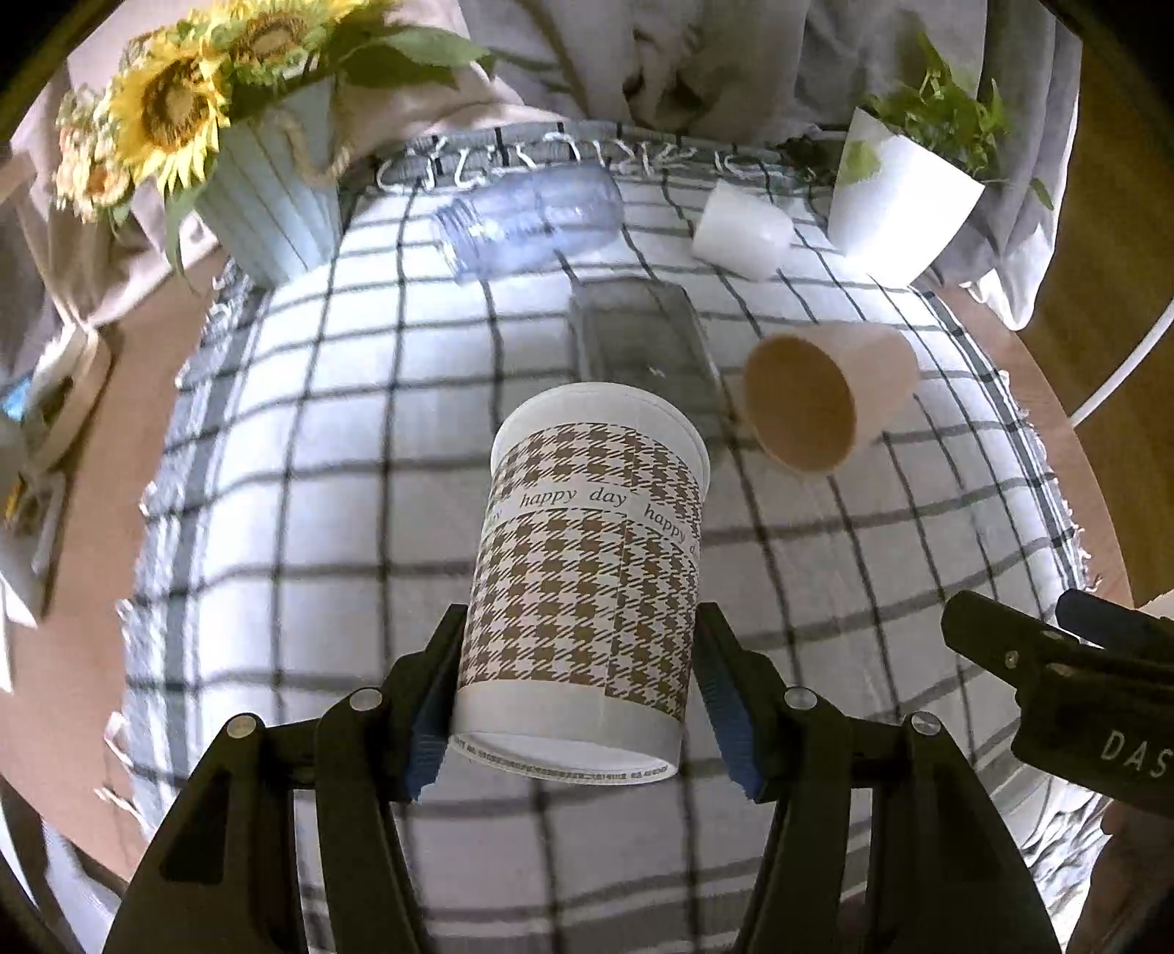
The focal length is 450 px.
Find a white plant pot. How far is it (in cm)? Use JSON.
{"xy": [894, 220], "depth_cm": 27.2}
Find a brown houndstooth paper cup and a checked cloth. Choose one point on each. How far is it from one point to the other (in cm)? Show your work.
Brown houndstooth paper cup: at (577, 650), depth: about 8.1 cm
Checked cloth: at (315, 498), depth: about 20.4 cm
Gap in the image plane: about 13.9 cm
Depth gap = 20.4 - 8.1 = 12.3 cm
Total distance = sqrt(gap in the image plane^2 + depth gap^2) = sqrt(13.9^2 + 12.3^2) = 18.6 cm
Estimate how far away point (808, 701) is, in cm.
7.1
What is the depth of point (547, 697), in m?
0.076
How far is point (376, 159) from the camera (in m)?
0.319
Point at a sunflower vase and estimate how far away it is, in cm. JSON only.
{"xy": [271, 220], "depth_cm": 22.8}
